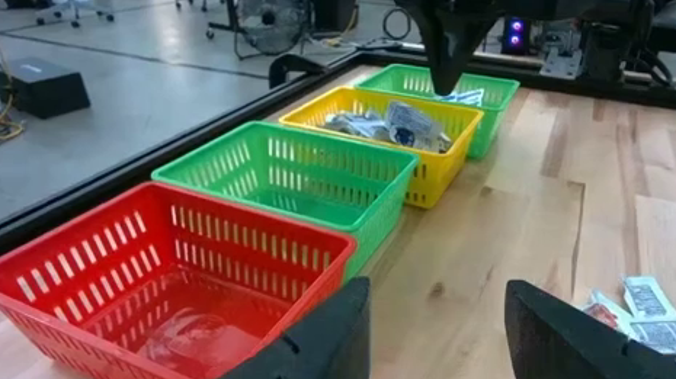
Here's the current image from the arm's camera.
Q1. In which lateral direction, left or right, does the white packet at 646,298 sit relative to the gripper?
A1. Right

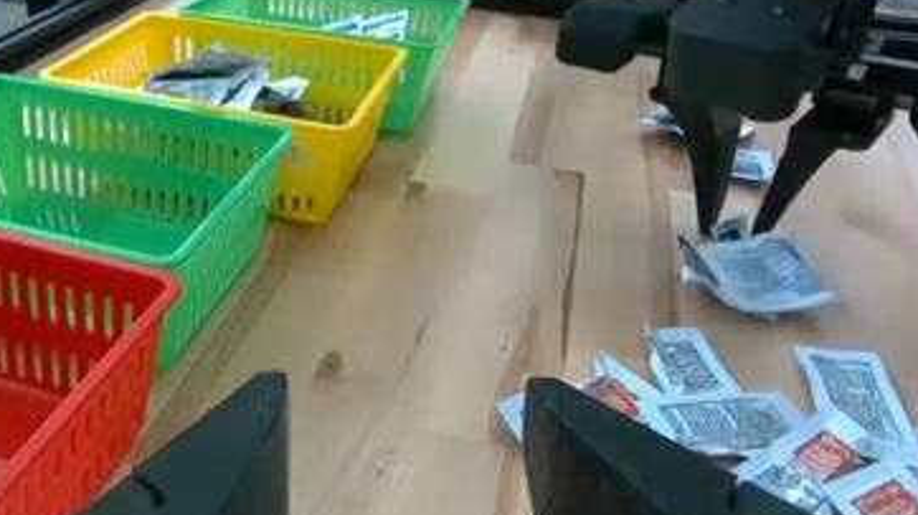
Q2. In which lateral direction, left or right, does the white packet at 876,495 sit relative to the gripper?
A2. Right

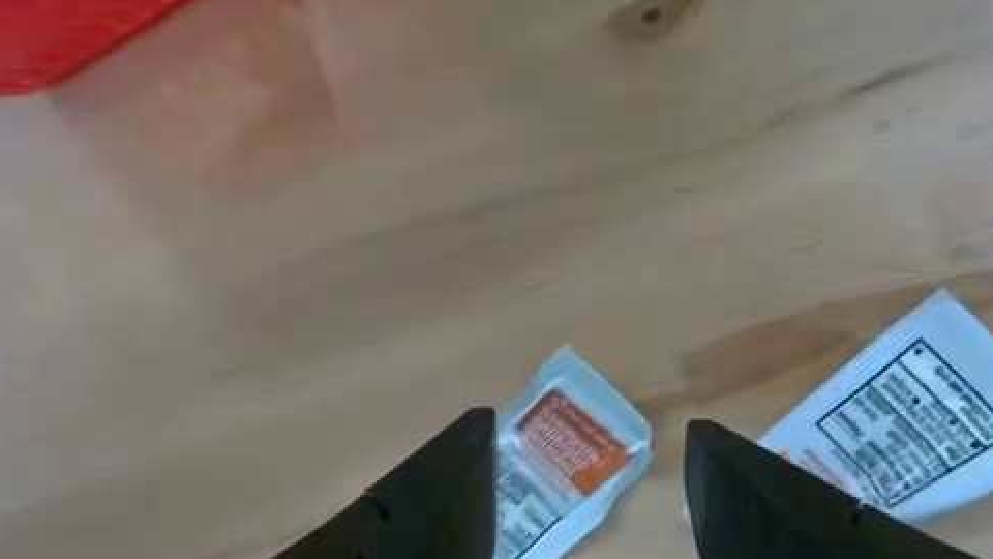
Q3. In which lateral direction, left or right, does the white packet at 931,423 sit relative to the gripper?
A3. Right

